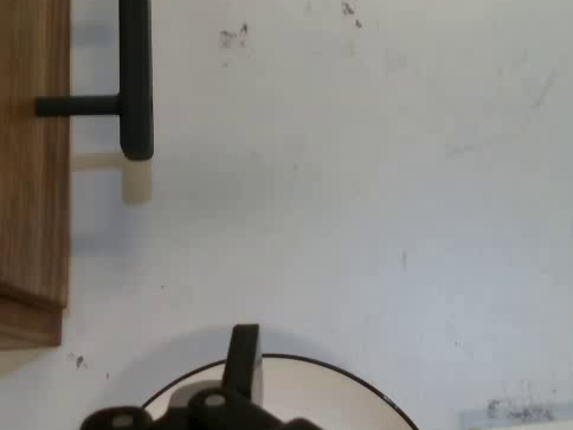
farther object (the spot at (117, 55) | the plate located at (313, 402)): the spot at (117, 55)
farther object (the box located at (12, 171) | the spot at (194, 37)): the spot at (194, 37)
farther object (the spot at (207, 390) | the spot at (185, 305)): the spot at (185, 305)
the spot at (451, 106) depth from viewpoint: 42 cm
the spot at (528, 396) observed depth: 38 cm
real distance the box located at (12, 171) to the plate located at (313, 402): 19 cm
